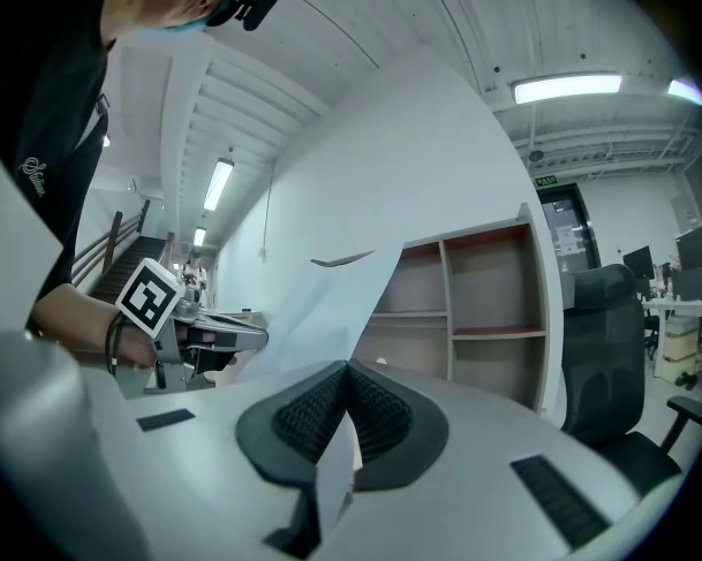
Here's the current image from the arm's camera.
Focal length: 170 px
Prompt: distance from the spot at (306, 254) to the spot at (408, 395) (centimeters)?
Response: 115.0 centimeters

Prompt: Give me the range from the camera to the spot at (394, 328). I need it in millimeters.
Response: 673 millimeters

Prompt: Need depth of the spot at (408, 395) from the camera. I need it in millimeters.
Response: 66 millimeters

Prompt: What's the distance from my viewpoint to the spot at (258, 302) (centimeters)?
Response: 166.2 centimeters

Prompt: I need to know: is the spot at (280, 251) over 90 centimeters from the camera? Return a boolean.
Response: True

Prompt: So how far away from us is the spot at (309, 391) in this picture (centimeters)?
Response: 7.3 centimeters

